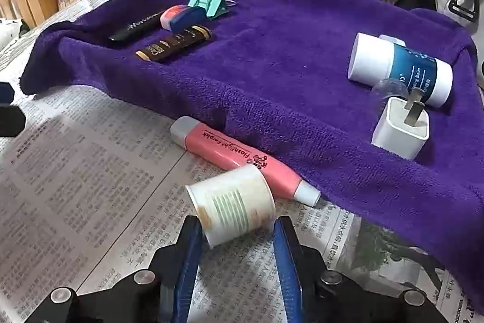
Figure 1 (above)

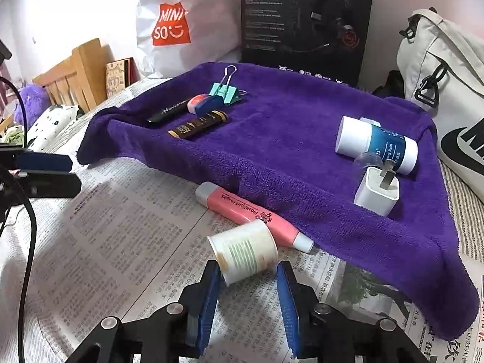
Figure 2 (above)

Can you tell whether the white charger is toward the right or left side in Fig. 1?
Right.
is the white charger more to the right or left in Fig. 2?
Right.
